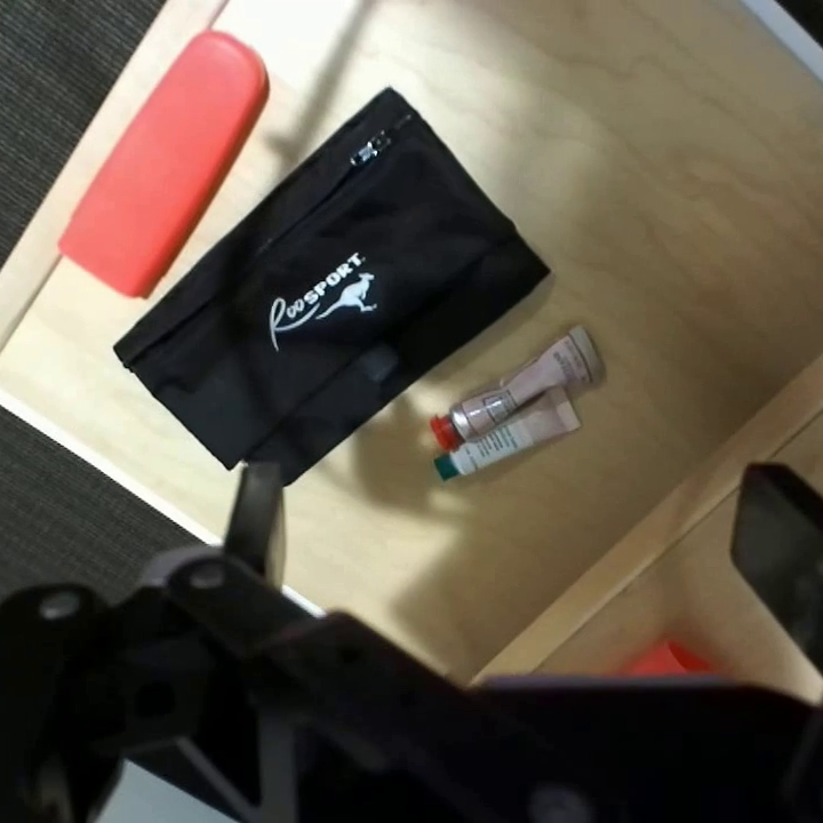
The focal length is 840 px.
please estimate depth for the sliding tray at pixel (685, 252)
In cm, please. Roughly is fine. 36 cm
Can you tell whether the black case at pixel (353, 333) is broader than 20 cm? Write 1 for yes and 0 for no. 0
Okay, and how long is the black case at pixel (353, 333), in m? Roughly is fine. 0.17 m
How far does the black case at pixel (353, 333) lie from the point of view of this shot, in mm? 371 mm
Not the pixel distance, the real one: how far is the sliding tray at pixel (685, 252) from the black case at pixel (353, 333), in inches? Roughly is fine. 6 in
